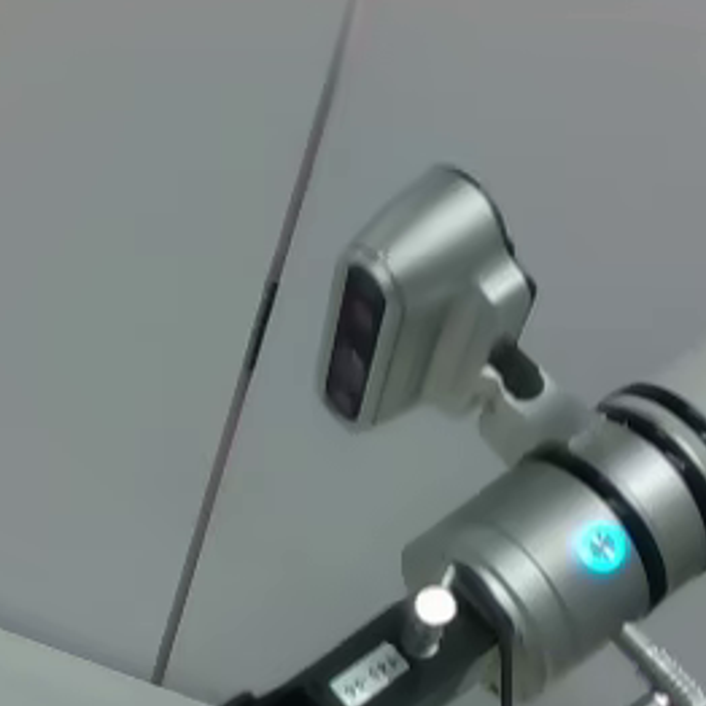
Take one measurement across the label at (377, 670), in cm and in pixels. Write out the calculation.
Physical span ≈ 2.3 cm
Endpoints: (338, 699), (401, 653)
Span in the image = √((401 − 338)² + (699 − 653)²) = 78 px
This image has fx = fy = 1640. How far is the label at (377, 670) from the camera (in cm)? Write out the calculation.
Distance from the camera = focal length × physical span ÷ span in the image = 1640 × 2.3 ÷ 78 = 48.4 cm
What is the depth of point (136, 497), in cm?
80.1
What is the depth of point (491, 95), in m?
0.724
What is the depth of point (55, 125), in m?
0.784
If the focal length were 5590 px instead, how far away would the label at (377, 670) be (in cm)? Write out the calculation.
Distance from the camera = focal length × physical span ÷ span in the image = 5590 × 2.3 ÷ 78 = 164.8 cm
